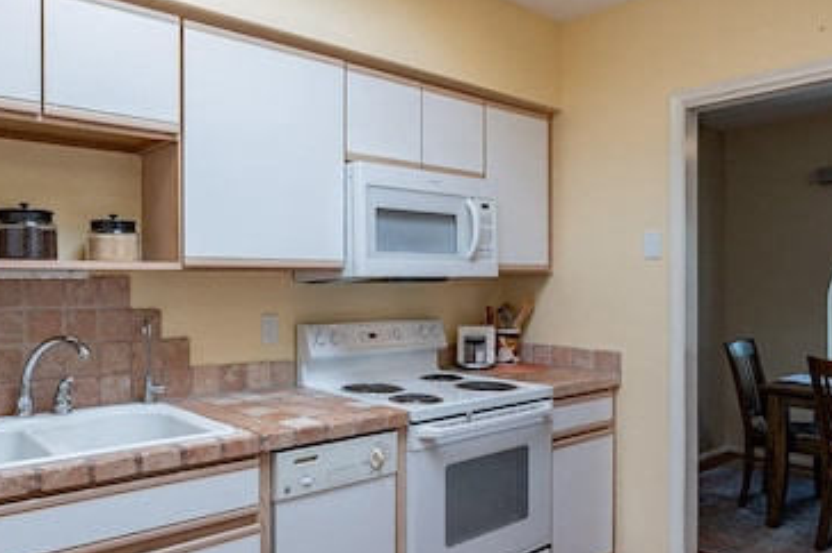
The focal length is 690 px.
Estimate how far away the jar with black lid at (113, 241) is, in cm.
191.7
